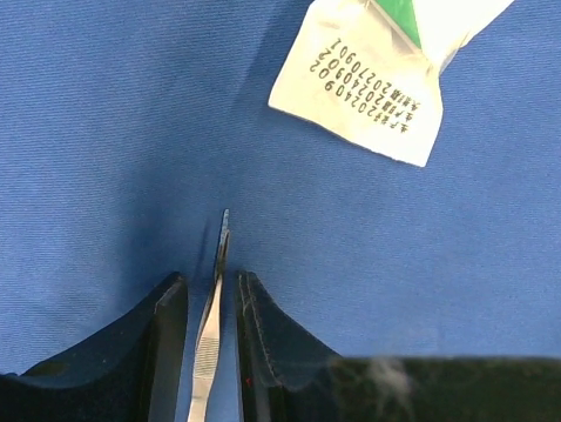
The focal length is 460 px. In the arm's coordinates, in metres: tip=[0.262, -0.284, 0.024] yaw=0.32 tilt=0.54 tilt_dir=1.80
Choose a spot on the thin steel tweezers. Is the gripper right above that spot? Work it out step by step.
Thin steel tweezers: pixel (208, 339)
Where the gripper would land: (209, 282)
Error right in the image ≈ -0.001 m
Error up in the image ≈ -0.022 m
Image right, in the arm's axes = (cos(yaw), sin(yaw)) = (cos(0.32), sin(0.32)) = (0.949, 0.315)
Image up, in the arm's axes = (-sin(yaw), cos(yaw)) = (-0.315, 0.949)
Move = error right * image right + error up * image up = -0.001 * (0.949, 0.315) + (-0.022) * (-0.315, 0.949) = (0.006, -0.021) m
Goal = tip + move = (0.262, -0.284) + (0.006, -0.021) = (0.268, -0.305) m
Distance to move = sqrt(0.006^2 + (-0.021)^2) = 0.022 m
Lined up (within 0.02 m)? 0.022 >= 0.02, so no
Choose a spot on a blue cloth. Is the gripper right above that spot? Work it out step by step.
Blue cloth: pixel (61, 118)
Where the gripper would land: (209, 282)
Error right in the image ≈ -0.040 m
Error up in the image ≈ 0.052 m
Image right, in the arm's axes = (cos(yaw), sin(yaw)) = (cos(0.32), sin(0.32)) = (0.949, 0.315)
Image up, in the arm's axes = (-sin(yaw), cos(yaw)) = (-0.315, 0.949)
Move = error right * image right + error up * image up = -0.040 * (0.949, 0.315) + 0.052 * (-0.315, 0.949) = (-0.054, 0.037) m
Goal = tip + move = (0.262, -0.284) + (-0.054, 0.037) = (0.208, -0.247) m
Distance to move = sqrt((-0.054)^2 + 0.037^2) = 0.065 m
Lined up (within 0.02 m)? 0.065 >= 0.02, so no
